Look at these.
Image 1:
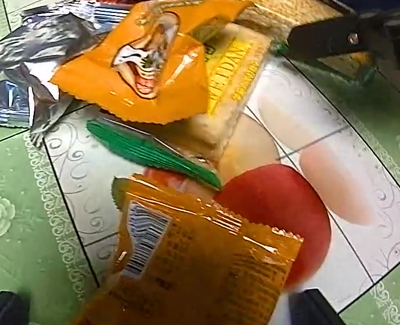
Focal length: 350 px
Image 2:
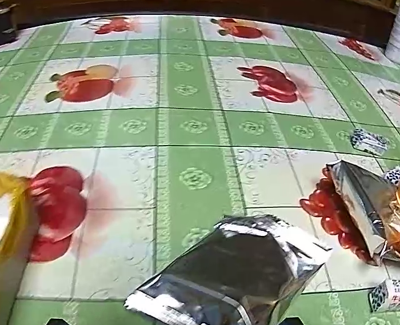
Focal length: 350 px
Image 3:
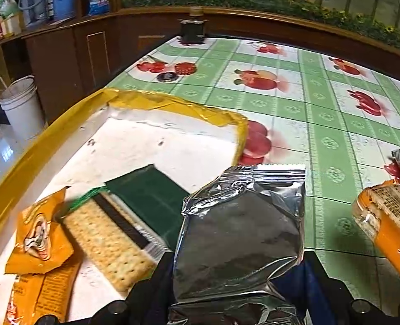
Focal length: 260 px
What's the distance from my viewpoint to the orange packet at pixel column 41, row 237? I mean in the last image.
Approx. 167 mm
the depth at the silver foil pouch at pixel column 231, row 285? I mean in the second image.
Approx. 167 mm
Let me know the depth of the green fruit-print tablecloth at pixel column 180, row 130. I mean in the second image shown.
Approx. 303 mm
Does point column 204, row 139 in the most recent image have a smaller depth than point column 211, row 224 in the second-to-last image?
No
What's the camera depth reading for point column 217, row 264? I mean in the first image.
Approx. 107 mm
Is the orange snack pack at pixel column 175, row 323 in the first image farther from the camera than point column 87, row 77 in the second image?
No
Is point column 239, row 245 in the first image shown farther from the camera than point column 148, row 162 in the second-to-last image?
No
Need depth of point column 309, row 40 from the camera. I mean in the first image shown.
Approx. 156 mm
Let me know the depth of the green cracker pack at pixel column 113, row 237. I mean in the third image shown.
Approx. 175 mm
